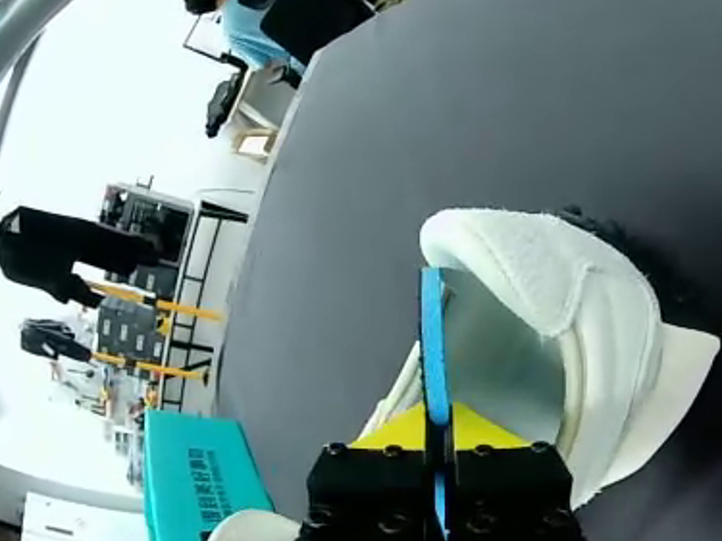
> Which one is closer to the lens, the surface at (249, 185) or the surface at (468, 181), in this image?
That would be the surface at (468, 181).
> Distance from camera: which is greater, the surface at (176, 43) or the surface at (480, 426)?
The surface at (176, 43), I'd say.
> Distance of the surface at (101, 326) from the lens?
Approximately 91 inches.
